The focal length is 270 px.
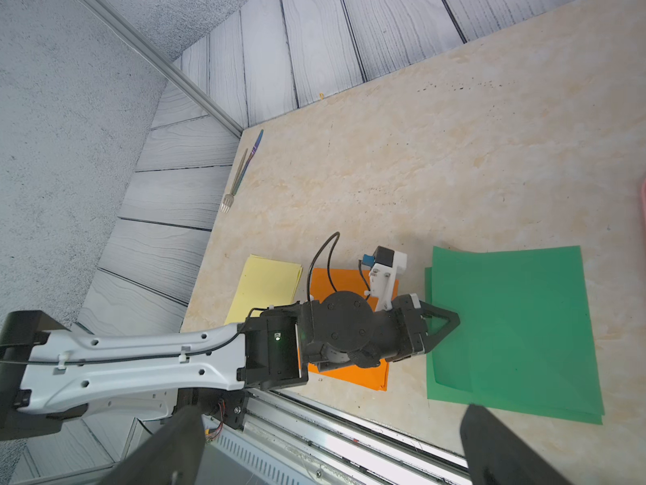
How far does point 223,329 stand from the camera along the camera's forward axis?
29.0cm

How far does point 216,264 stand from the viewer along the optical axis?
2.505ft

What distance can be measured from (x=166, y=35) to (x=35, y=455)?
97.7 centimetres

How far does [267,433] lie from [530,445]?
0.419 meters

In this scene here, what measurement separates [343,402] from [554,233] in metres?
0.395

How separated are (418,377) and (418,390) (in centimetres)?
1.7

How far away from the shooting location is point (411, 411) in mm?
384

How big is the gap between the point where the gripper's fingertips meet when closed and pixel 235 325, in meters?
0.227

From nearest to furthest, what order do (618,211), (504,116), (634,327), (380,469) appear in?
1. (634,327)
2. (618,211)
3. (380,469)
4. (504,116)

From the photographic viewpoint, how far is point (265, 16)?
0.660m

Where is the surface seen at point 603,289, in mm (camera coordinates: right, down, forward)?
(341, 53, 311)

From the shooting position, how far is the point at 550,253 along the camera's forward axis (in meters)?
0.351

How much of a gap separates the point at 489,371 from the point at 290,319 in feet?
0.897

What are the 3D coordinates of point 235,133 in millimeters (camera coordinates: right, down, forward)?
(-290, -337, 935)

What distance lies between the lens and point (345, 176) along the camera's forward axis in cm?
60.3

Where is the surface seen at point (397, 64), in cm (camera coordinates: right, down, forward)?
(17.8, -39.4, 65.6)

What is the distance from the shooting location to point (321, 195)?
2.050ft

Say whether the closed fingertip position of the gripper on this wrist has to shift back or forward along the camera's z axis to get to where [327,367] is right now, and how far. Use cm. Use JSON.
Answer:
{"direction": "forward", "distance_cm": 21.2}

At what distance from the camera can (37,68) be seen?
24.78 inches

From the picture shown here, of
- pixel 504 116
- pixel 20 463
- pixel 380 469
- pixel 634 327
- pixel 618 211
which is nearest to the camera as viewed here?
pixel 634 327

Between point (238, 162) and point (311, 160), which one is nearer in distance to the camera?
point (311, 160)

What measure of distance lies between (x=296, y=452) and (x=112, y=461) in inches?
21.73

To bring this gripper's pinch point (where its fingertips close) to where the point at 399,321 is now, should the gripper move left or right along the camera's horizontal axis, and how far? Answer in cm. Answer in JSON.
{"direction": "right", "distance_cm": 8.7}

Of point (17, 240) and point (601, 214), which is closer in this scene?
point (601, 214)

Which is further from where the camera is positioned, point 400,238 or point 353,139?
point 353,139

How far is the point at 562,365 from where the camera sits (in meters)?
0.308

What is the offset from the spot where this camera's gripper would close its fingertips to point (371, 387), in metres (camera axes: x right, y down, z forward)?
(0.073, 0.165, 0.334)
